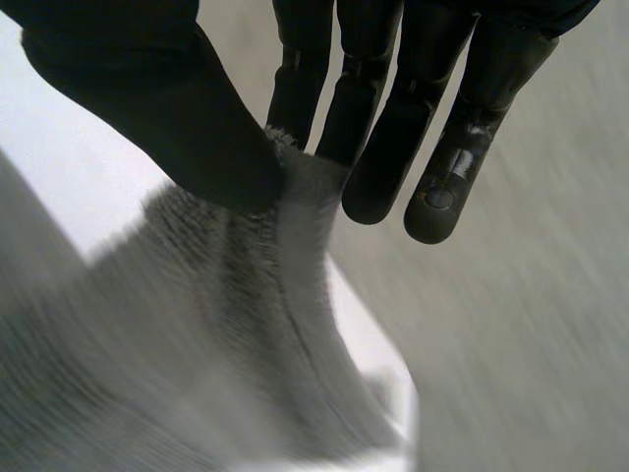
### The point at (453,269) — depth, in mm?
Approximately 621mm.

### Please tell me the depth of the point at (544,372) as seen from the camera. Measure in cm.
Somewhere near 62.7cm.

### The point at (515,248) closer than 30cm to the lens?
nope

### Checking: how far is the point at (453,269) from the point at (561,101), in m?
Best guess: 0.280m.

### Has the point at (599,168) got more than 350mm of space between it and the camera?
yep

